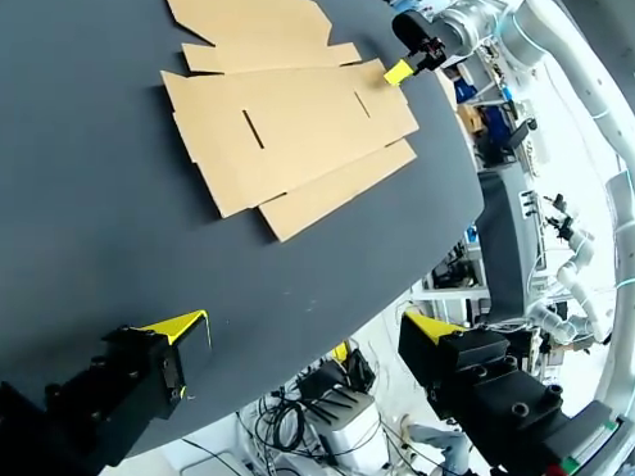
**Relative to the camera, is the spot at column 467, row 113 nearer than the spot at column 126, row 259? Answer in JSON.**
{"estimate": false}

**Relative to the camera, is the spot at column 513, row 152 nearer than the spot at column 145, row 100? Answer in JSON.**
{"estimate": false}

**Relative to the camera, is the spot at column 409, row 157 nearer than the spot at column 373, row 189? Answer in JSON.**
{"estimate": false}

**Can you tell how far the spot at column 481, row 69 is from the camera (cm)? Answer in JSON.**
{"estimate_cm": 295.2}

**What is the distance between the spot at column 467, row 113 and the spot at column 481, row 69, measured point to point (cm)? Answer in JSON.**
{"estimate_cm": 99.8}

